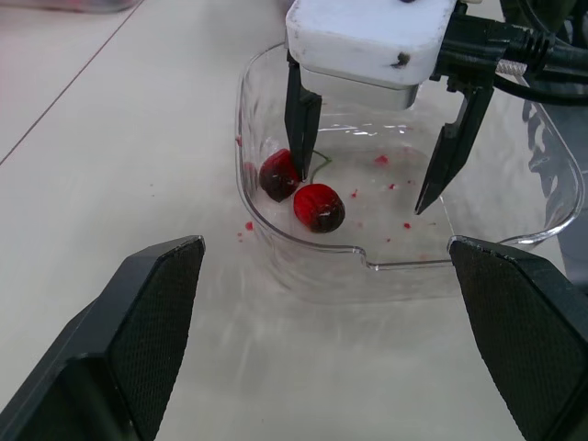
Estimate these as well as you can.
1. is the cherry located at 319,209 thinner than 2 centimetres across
No.
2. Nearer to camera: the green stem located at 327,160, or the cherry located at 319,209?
The cherry is in front.
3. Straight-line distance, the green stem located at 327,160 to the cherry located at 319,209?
Close to 60 millimetres.
